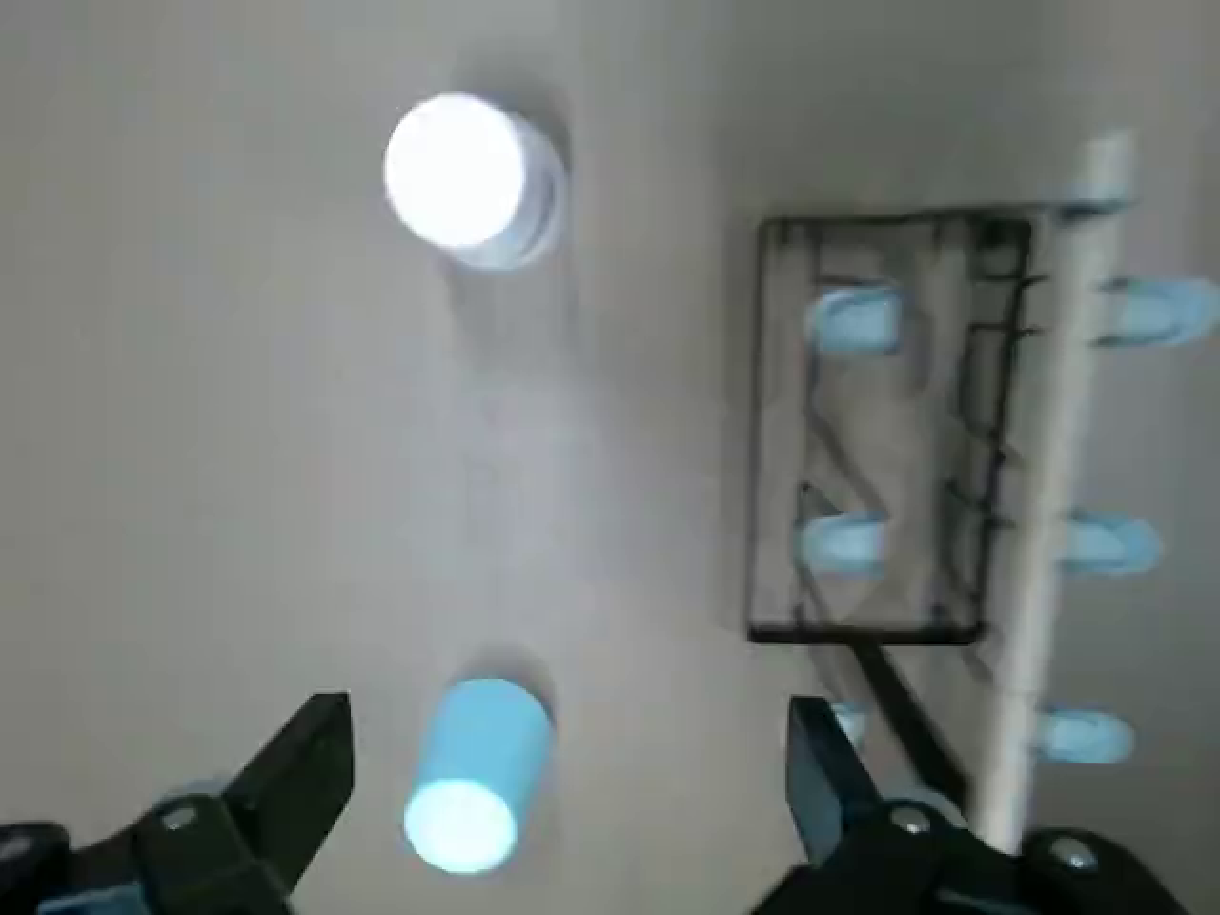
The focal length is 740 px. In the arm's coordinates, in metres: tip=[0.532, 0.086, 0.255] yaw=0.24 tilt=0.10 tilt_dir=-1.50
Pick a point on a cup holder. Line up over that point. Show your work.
Cup holder: at (933, 439)
Spot straight below the gripper: (613, 457)
Error right in the picture ~ 0.171 m
Error up in the picture ~ 0.010 m
Picture right, in the arm's axes = (cos(yaw), sin(yaw)) = (cos(0.24), sin(0.24)) = (0.971, 0.238)
Picture up, in the arm's axes = (-sin(yaw), cos(yaw)) = (-0.238, 0.971)
Move = error right * picture right + error up * picture up = 0.171 * (0.971, 0.238) + 0.010 * (-0.238, 0.971) = (0.164, 0.050) m
Target = tip + move = (0.532, 0.086) + (0.164, 0.050) = (0.696, 0.136) m
Length of the move = sqrt(0.164**2 + 0.050**2) = 0.171 m
Lined up before moving (within 0.02 m)? 0.171 >= 0.02, so no
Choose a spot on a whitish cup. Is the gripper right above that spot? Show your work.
Whitish cup: at (467, 176)
Spot straight below the gripper: (613, 457)
Error right in the picture ~ -0.053 m
Error up in the picture ~ 0.132 m
Picture right, in the arm's axes = (cos(yaw), sin(yaw)) = (cos(0.24), sin(0.24)) = (0.971, 0.238)
Picture up, in the arm's axes = (-sin(yaw), cos(yaw)) = (-0.238, 0.971)
Move = error right * picture right + error up * picture up = -0.053 * (0.971, 0.238) + 0.132 * (-0.238, 0.971) = (-0.083, 0.116) m
Target = tip + move = (0.532, 0.086) + (-0.083, 0.116) = (0.449, 0.202) m
Length of the move = sqrt((-0.083)**2 + 0.116**2) = 0.143 m
Lined up (within 0.02 m)? 0.143 >= 0.02, so no
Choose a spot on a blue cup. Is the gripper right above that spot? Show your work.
Blue cup: at (471, 774)
Spot straight below the gripper: (613, 457)
Error right in the picture ~ -0.069 m
Error up in the picture ~ -0.146 m
Picture right, in the arm's axes = (cos(yaw), sin(yaw)) = (cos(0.24), sin(0.24)) = (0.971, 0.238)
Picture up, in the arm's axes = (-sin(yaw), cos(yaw)) = (-0.238, 0.971)
Move = error right * picture right + error up * picture up = -0.069 * (0.971, 0.238) + (-0.146) * (-0.238, 0.971) = (-0.032, -0.158) m
Target = tip + move = (0.532, 0.086) + (-0.032, -0.158) = (0.500, -0.072) m
Length of the move = sqrt((-0.032)**2 + (-0.158)**2) = 0.161 m
Lined up (within 0.02 m)? 0.161 >= 0.02, so no
